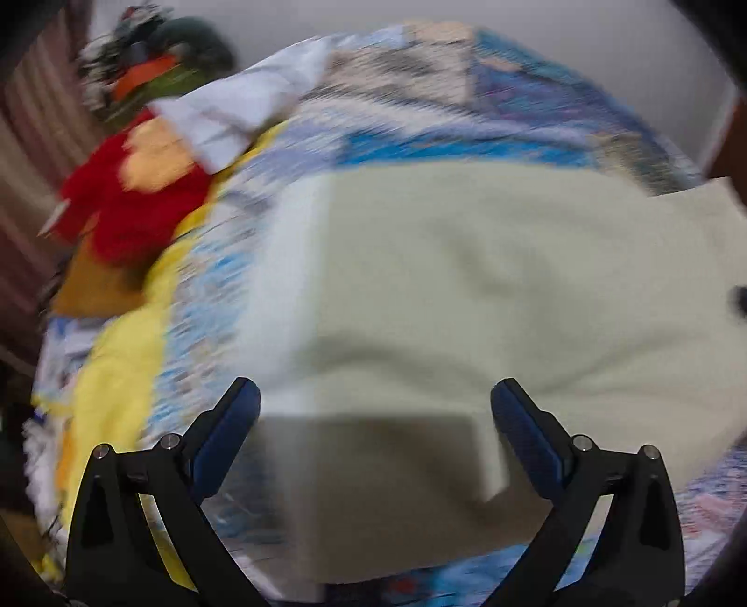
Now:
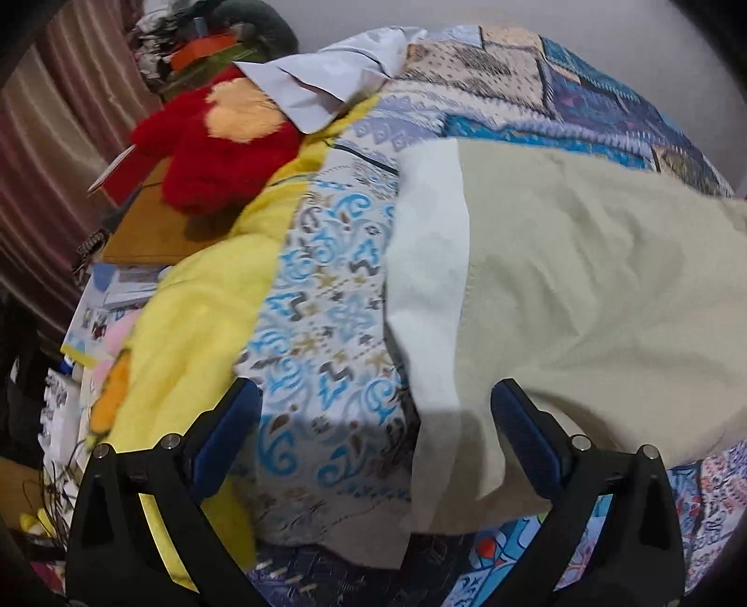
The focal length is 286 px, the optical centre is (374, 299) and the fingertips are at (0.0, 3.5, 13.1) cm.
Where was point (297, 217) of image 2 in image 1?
[177, 291]
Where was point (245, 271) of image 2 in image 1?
[143, 346]
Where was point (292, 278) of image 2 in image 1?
[174, 355]
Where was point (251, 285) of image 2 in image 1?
[148, 359]
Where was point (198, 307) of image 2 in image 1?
[112, 382]
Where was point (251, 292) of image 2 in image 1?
[148, 368]
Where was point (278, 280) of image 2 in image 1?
[163, 358]
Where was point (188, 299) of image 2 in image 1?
[105, 375]
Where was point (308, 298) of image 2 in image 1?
[186, 374]
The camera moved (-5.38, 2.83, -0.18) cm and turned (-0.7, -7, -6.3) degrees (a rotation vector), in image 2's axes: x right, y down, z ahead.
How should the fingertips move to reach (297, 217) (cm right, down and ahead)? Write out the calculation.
In image 1: (177, 291)
Lens distortion: too large to triangulate
Depth by eye ≈ 15.4 cm
Right of the camera ≈ -4.3 cm
Down from the camera ≈ -4.7 cm
From the fingertips = (right, down, depth) - fingertips = (-4.3, -4.7, 15.4) - (0.0, 3.5, 13.1) = (-4.3, -8.2, 2.3) cm
Between the fingers? no
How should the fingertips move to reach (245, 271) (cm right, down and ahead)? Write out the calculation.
In image 1: (143, 346)
Lens distortion: too large to triangulate
Depth by eye ≈ 14.8 cm
Right of the camera ≈ -7.2 cm
Down from the camera ≈ -1.6 cm
From the fingertips = (right, down, depth) - fingertips = (-7.2, -1.6, 14.8) - (0.0, 3.5, 13.1) = (-7.2, -5.1, 1.7) cm
Between the fingers? no
